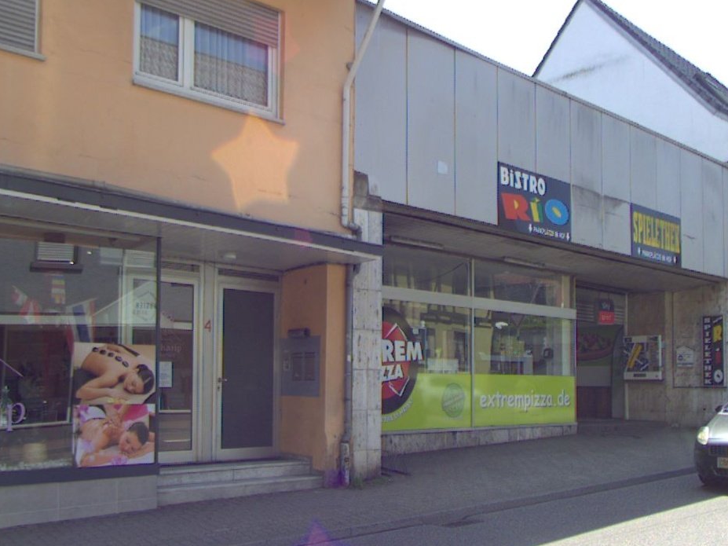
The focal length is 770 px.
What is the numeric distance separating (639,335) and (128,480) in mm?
14482

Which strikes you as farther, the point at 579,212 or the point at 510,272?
the point at 510,272

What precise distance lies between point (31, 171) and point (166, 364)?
9.77 feet

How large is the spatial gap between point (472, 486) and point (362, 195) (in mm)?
3865

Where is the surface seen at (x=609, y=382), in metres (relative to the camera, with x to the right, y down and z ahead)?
(6.24, 2.72, 19.99)

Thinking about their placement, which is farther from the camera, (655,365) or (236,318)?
(655,365)

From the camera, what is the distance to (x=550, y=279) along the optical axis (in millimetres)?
16292

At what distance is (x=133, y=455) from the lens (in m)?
7.80

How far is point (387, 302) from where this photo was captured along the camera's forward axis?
1275cm

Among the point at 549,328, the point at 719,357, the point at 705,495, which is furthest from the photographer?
the point at 719,357

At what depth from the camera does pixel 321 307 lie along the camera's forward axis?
31.9ft

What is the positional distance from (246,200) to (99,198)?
2.48 m

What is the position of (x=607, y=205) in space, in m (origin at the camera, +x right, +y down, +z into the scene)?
(4.47, -1.17, 14.76)

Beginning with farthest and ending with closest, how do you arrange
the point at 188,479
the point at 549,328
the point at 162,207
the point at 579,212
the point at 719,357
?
1. the point at 719,357
2. the point at 549,328
3. the point at 579,212
4. the point at 188,479
5. the point at 162,207

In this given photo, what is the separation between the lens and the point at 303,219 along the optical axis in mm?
9636

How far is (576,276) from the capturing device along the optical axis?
701 inches

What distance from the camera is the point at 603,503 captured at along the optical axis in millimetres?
8800

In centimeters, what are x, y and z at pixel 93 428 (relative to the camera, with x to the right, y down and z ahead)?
(-271, 149, 750)

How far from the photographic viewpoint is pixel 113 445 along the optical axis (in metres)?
7.63

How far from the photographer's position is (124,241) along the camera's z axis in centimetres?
888

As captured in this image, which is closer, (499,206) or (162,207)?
(162,207)

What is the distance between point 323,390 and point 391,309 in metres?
3.26

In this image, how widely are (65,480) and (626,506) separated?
605cm
